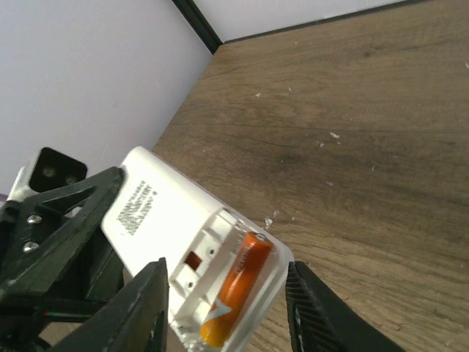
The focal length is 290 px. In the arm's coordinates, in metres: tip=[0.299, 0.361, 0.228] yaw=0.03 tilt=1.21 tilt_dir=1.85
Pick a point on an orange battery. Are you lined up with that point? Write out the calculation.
Orange battery: pixel (217, 326)
Where the gripper would land if it went straight down: (246, 284)
Gap right in the image ≈ -0.014 m
Gap up in the image ≈ -0.011 m
Image right, in the arm's axes = (cos(yaw), sin(yaw)) = (cos(0.03), sin(0.03)) = (1.000, 0.030)
Image up, in the arm's axes = (-sin(yaw), cos(yaw)) = (-0.030, 1.000)
Move = gap right × image right + gap up × image up = -0.014 × (1.000, 0.030) + (-0.011) × (-0.030, 1.000) = (-0.014, -0.011) m
New position = tip + move = (0.299, 0.361) + (-0.014, -0.011) = (0.285, 0.350) m
Length of the move = √((-0.014)² + (-0.011)²) = 0.018 m
Lined up (within 0.02 m)? 0.018 < 0.02, so yes
